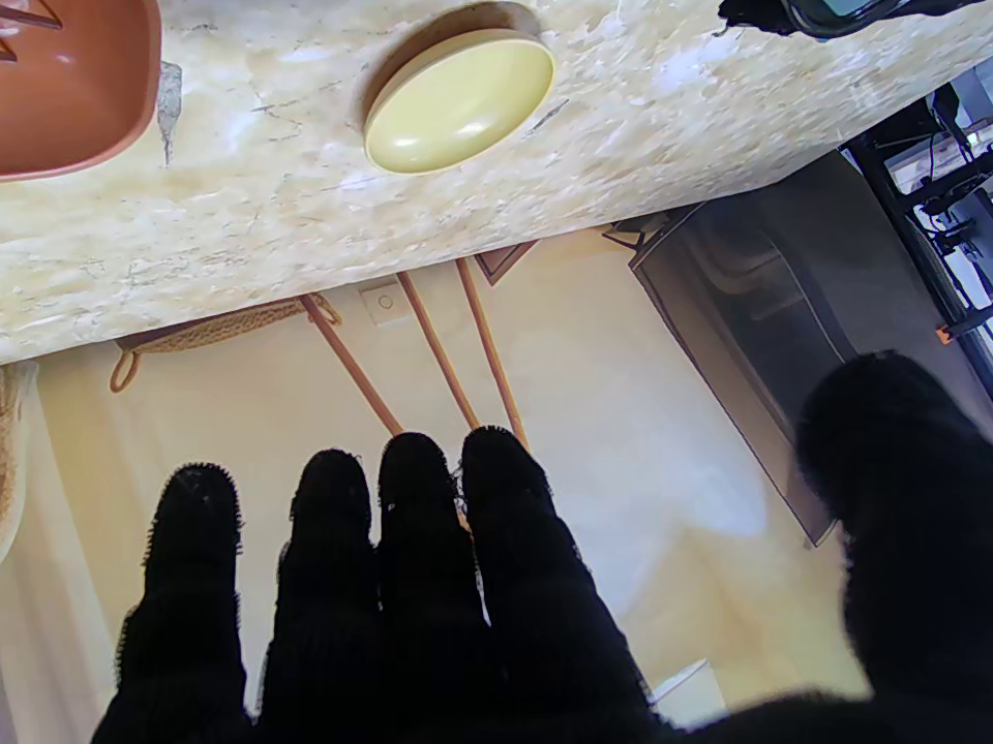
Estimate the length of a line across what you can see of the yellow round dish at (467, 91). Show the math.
True size ≈ 9.7 cm
Edges: (365, 144), (549, 52)
Apparent size = √((549 - 365)² + (144 - 52)²) = 206 px
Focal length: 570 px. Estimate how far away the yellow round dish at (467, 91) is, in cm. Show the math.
Distance = focal length × true size / apparent size = 570 × 9.7 / 206 = 26.8 cm
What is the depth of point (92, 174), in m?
0.239
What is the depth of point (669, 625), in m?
0.526
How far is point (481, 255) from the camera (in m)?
0.613
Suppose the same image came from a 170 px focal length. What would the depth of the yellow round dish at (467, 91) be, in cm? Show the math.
Distance = focal length × true size / apparent size = 170 × 9.7 / 206 = 8.0 cm
